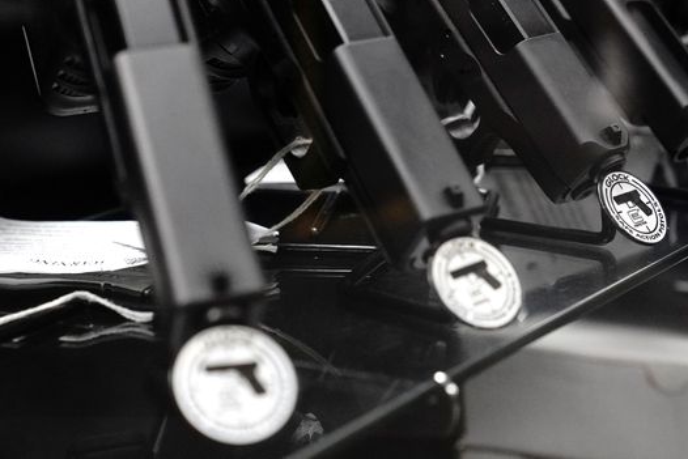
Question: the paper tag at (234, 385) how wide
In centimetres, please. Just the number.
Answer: 3.4

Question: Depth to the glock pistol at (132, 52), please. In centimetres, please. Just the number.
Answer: 53.7

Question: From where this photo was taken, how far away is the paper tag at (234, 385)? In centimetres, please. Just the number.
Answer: 51.0

